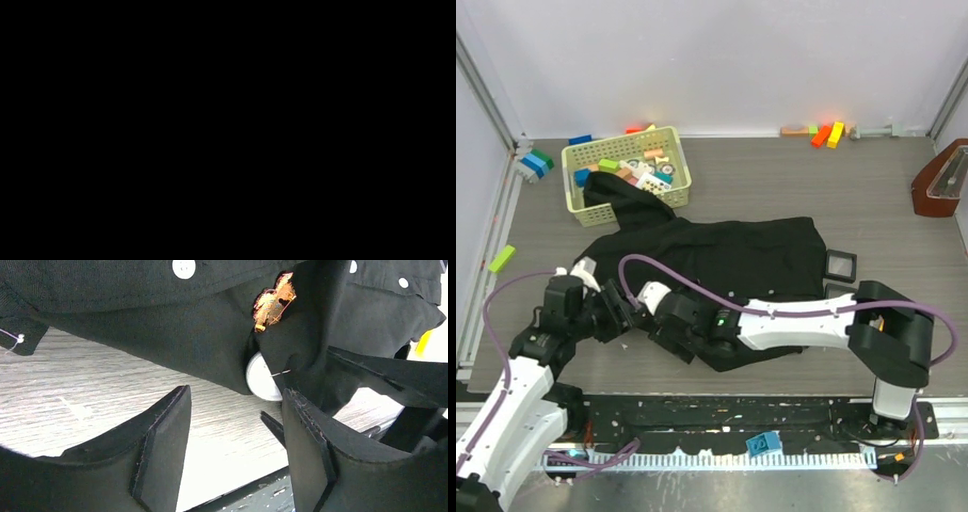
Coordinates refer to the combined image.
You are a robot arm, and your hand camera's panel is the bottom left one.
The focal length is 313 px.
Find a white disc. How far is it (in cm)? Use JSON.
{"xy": [261, 377], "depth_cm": 21.4}
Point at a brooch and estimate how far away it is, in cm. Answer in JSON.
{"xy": [274, 301], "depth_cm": 21.4}
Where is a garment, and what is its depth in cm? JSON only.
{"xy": [115, 301], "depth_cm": 13.0}
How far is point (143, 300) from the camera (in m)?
0.136
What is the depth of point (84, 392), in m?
0.172
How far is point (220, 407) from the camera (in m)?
0.247
